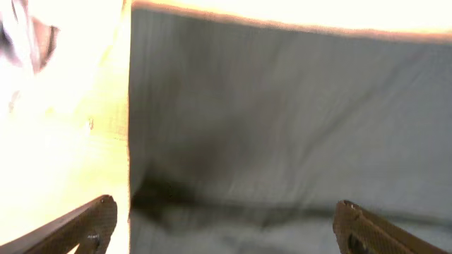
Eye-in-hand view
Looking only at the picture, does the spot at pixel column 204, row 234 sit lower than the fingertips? Yep
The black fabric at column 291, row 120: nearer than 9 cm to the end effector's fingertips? Nope
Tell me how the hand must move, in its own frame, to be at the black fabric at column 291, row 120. Right 7.0 cm, down 3.0 cm and forward 15.4 cm
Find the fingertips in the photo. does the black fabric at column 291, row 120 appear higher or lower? Higher
